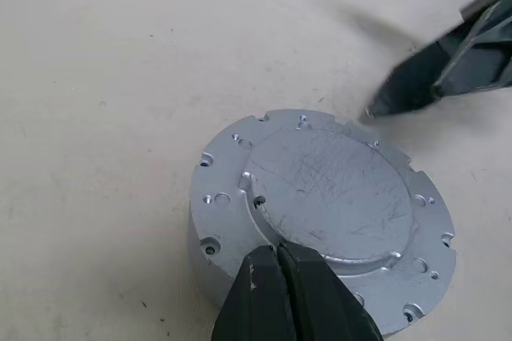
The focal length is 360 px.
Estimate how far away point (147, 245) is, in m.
0.143
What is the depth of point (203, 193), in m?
0.115
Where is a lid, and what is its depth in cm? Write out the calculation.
Location: (328, 190)
Edges: (190, 194), (452, 241)
Span in the image = √((452 - 190)² + (241 - 194)²) = 266 px
Actual span ≈ 8.9 cm
Distance = focal length · actual span / span in the image = 360 · 8.9 / 266 = 12.0 cm
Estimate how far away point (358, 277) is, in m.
0.108
